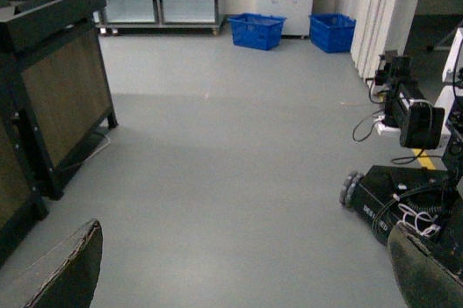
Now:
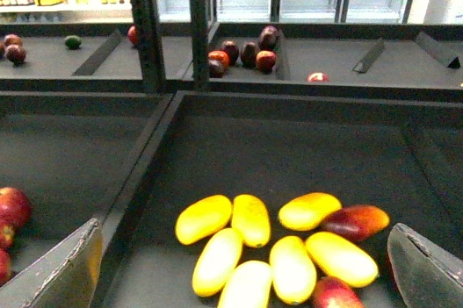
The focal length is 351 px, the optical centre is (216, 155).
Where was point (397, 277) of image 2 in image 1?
on the gripper
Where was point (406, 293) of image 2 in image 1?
on the gripper
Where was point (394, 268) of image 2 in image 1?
on the gripper
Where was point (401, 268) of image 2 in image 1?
on the gripper
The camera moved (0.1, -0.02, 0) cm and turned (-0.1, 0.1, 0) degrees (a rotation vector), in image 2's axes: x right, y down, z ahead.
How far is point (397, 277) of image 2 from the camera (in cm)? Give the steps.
Same point in image 1: it moves with the camera, so can't triangulate
Estimated depth ≈ 9.7 cm
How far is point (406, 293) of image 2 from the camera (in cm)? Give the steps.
Same point in image 1: it moves with the camera, so can't triangulate
Estimated depth ≈ 9.2 cm
